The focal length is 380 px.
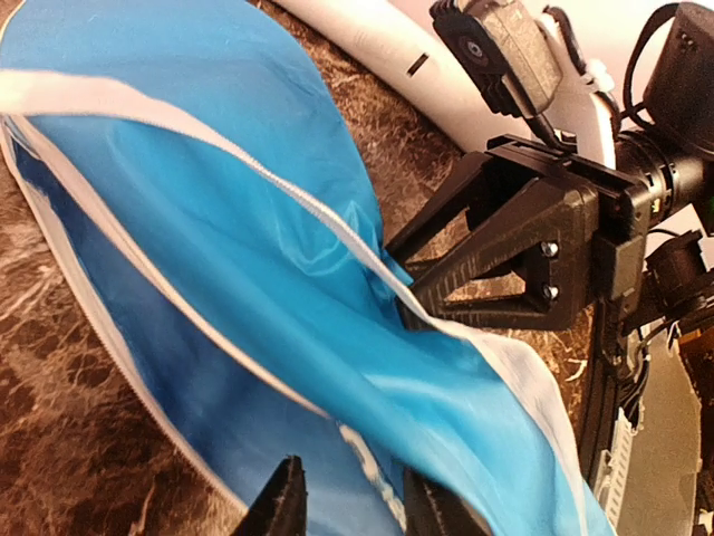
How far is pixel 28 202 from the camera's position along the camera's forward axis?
0.456ft

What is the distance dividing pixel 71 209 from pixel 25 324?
0.185ft

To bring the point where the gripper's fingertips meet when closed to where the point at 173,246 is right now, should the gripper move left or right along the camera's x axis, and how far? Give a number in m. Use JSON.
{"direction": "left", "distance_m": 0.073}

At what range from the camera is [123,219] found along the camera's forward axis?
0.14 meters

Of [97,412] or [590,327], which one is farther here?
[590,327]

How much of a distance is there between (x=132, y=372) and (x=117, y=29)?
0.700 ft

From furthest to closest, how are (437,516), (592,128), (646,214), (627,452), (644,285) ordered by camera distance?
(644,285) → (627,452) → (592,128) → (646,214) → (437,516)

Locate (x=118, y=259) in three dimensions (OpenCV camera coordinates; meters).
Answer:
(-0.099, -0.004, 0.146)

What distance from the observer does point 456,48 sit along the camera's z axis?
13.3 cm

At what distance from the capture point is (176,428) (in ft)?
0.46

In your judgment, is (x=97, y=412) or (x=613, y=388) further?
(x=613, y=388)

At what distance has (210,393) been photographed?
0.479 ft

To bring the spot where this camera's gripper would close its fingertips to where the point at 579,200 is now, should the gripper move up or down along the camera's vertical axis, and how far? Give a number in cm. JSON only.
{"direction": "up", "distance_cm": 7.9}

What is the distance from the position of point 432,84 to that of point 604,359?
1.089ft

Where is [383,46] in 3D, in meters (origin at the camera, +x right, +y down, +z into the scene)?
(0.031, -0.196, 0.298)

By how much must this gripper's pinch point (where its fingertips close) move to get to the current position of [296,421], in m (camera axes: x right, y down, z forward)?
(-0.023, 0.007, 0.052)

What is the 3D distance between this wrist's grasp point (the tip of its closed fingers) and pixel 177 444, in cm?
8.9

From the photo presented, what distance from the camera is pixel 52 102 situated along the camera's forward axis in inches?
5.68

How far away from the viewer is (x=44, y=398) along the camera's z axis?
115 millimetres

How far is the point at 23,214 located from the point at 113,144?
0.188 feet

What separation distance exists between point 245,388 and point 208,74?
0.599ft

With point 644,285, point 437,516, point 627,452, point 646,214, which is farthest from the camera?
point 644,285

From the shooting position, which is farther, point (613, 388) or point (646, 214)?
point (613, 388)

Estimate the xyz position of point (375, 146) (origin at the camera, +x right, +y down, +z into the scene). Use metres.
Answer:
(0.022, -0.096, 0.290)

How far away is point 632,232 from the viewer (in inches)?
4.67

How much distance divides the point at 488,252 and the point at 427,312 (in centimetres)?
3.2

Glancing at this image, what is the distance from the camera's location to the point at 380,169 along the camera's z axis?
0.28m
